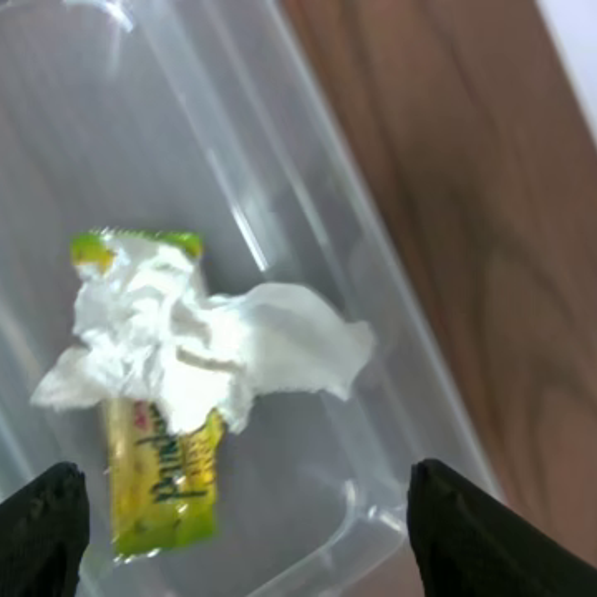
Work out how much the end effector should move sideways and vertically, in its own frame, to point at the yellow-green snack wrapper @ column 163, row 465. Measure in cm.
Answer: left 3.2 centimeters, then down 8.7 centimeters
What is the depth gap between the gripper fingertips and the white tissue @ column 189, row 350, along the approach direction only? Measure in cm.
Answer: about 10.9 centimeters
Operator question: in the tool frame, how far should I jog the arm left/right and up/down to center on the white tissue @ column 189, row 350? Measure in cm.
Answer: left 2.0 centimeters, then down 3.8 centimeters
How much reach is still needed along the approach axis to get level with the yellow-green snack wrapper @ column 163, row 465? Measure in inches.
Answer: about 3.9 inches
